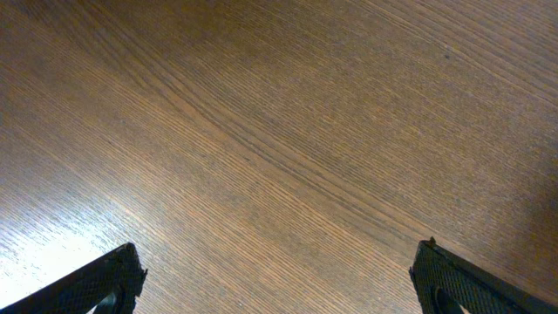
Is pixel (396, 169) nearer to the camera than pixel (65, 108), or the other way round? Pixel (396, 169)
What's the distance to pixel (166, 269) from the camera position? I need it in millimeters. 244 millimeters
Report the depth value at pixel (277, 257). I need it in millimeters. 236 millimeters
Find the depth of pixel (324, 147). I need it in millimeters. 245 millimeters
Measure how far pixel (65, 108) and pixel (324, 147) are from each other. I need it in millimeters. 253 millimeters
